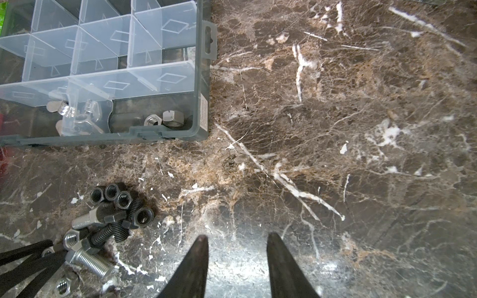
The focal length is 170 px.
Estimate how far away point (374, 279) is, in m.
0.161
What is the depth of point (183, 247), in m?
0.197
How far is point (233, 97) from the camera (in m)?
0.214
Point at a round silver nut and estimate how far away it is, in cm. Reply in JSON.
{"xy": [153, 120], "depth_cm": 21.5}
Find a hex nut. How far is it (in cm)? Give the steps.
Position in the image: (173, 117)
Edge pixels: (162, 118), (183, 118)
Size in pixels = 183 - 162 = 21 px
Real size ≈ 2.4 cm
Distance from the camera = focal length * real size / size in pixels = 170 * 2.4 / 21 = 19.4 cm
